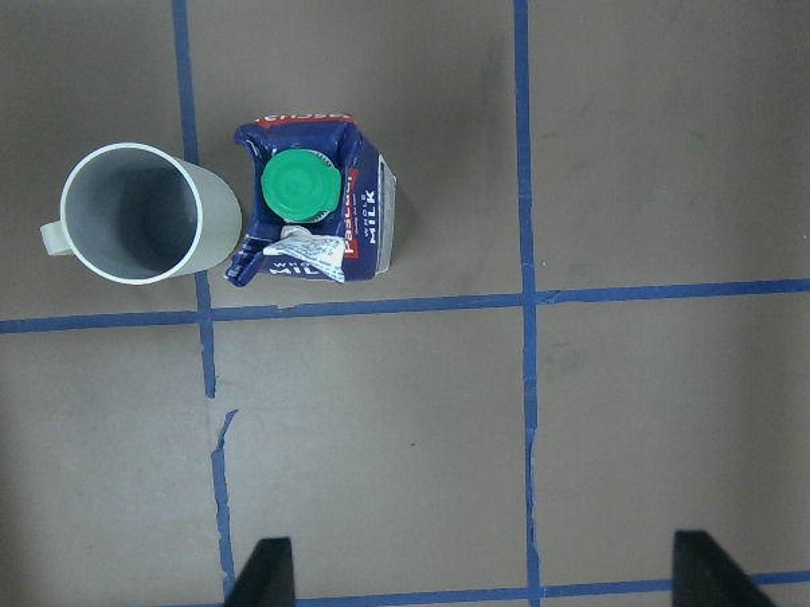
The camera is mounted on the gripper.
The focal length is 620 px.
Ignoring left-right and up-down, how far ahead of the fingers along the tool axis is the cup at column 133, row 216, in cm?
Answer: 29.7
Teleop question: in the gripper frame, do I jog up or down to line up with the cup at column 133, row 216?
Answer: up
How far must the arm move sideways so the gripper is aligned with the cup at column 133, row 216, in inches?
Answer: 9.0 to the left
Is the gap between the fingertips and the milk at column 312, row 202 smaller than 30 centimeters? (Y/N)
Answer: Y
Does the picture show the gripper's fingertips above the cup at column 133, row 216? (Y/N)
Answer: N
